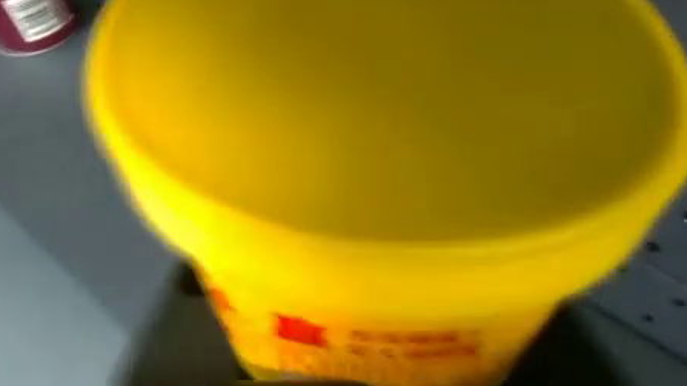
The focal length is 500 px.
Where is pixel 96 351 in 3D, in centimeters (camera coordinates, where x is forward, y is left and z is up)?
(23.7, 11.8, -7.6)

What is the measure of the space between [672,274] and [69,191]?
0.300 meters

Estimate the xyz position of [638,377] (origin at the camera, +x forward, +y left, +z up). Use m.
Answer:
(0.244, -0.132, -0.083)

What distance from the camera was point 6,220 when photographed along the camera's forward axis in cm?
27.0

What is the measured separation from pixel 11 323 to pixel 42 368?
30 millimetres

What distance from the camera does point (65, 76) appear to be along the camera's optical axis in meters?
0.326

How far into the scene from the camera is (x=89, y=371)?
0.232 metres

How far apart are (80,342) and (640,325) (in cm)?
26.3

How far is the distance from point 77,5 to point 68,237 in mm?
176

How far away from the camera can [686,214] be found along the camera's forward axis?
0.653 ft

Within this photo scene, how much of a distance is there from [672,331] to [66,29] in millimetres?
393

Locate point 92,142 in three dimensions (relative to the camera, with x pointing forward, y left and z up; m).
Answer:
(0.300, 0.155, 0.031)

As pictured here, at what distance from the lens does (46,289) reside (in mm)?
251

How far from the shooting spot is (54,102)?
1.031 ft

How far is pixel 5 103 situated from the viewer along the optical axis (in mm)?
312

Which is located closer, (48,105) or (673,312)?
(673,312)

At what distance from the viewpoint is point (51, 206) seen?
10.84 inches

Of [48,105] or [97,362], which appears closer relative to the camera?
[97,362]

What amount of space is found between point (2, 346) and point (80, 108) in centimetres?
15.1

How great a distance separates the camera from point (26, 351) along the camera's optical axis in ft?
0.770
